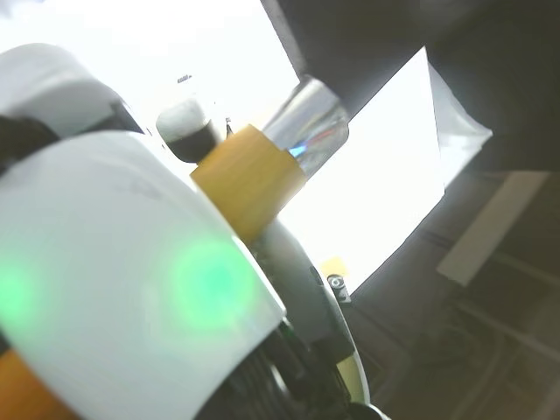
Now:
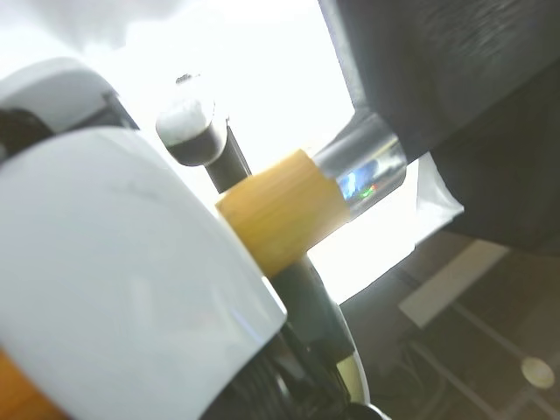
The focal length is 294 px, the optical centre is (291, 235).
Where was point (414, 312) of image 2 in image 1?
[454, 272]
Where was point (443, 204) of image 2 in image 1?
[468, 133]
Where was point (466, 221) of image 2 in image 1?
[498, 149]
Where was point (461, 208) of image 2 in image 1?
[489, 133]
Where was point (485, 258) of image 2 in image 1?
[518, 199]
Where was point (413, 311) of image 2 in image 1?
[453, 271]
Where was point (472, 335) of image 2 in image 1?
[521, 283]
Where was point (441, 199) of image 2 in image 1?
[465, 127]
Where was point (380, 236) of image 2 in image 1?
[405, 185]
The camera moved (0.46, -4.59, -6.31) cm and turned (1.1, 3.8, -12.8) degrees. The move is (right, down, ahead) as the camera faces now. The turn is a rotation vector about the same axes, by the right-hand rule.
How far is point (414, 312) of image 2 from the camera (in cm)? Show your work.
Same point in image 1: (454, 272)
Lens distortion: small
With the camera's turn undone = (454, 272) rotated by (-1.1, -3.8, 12.8) degrees = (418, 309)
Disparity in x = 418 - 414 = 4 px, too small to triangulate
Estimated depth: about 206.7 cm
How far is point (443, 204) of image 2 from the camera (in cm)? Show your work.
Same point in image 1: (468, 133)
Lens distortion: too large to triangulate
Estimated depth: about 68.3 cm
